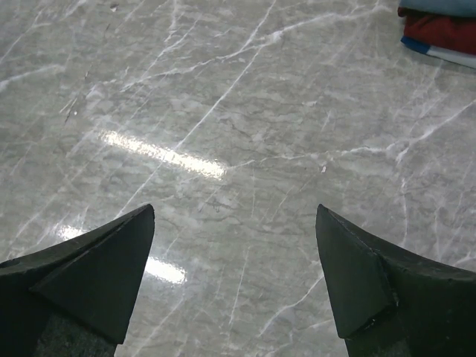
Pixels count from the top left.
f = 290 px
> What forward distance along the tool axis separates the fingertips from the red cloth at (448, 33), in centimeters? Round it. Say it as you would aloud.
Twenty-four centimetres
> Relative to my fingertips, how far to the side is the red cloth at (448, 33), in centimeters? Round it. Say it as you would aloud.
Right twenty-two centimetres
